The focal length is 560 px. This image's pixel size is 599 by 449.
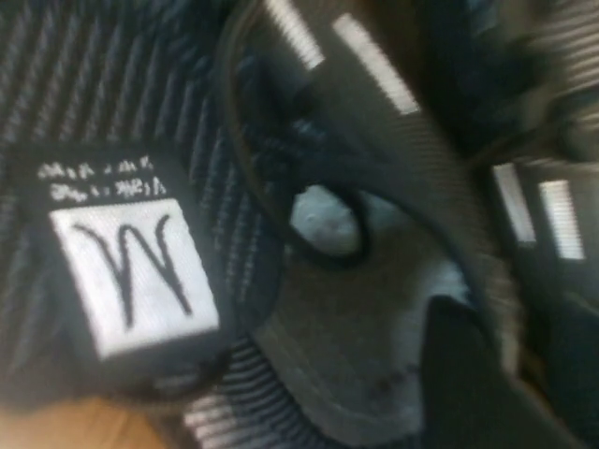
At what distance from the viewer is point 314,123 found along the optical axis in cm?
13.3

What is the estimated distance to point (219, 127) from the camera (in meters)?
0.131

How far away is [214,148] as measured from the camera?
0.129m

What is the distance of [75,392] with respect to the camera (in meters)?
0.100

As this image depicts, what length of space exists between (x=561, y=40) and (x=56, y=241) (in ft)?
0.398

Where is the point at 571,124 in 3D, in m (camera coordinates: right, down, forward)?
(0.071, -0.027, 0.143)

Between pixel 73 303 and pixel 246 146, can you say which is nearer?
pixel 73 303

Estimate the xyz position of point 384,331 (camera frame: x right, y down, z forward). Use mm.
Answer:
(24, 26, 144)

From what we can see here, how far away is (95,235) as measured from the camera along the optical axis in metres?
0.105

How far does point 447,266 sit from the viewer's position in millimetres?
137

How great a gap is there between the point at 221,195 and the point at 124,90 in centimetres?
3.0

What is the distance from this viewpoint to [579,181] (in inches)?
5.81

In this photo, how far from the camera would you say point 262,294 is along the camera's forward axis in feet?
0.424

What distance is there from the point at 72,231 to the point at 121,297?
0.015 m

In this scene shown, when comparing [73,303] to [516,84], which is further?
[516,84]

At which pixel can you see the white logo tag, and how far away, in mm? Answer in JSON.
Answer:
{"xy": [132, 275], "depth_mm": 106}

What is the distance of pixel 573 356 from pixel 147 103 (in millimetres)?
103
